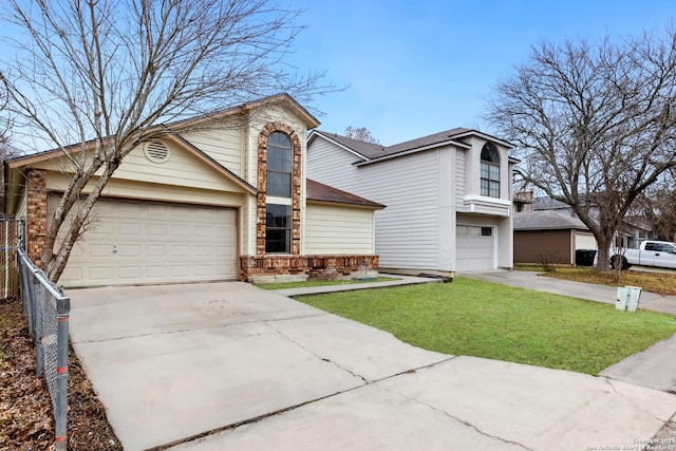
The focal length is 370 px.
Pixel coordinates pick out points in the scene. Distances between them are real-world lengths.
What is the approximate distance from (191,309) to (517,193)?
20.4m

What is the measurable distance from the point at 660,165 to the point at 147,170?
695 inches

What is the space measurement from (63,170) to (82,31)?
8.54 ft

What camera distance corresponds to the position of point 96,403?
3.46 m

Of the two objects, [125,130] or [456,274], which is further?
[456,274]

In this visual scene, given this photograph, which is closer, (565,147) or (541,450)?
(541,450)

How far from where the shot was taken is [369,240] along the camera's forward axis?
14.0 m

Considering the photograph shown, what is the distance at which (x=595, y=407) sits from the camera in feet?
12.1

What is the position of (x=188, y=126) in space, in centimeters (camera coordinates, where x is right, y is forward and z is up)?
(-288, 721, 191)

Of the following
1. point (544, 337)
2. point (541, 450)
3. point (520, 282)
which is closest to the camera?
point (541, 450)

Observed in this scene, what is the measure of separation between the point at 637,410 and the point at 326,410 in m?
3.04

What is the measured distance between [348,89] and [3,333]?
6.88 meters

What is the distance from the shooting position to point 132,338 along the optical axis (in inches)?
211

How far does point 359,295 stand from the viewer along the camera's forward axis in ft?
31.3

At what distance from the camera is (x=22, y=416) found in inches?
130

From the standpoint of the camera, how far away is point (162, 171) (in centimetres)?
947

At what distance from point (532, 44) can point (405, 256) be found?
11.0 meters

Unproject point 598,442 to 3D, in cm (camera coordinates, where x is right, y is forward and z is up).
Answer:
(213, 306, -177)

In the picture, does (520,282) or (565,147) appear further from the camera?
(565,147)

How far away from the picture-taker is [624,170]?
48.1 ft

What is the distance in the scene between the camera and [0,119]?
232 inches

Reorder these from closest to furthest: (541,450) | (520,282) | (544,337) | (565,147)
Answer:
(541,450) < (544,337) < (520,282) < (565,147)

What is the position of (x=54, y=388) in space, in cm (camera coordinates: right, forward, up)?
(-241, 318, -138)
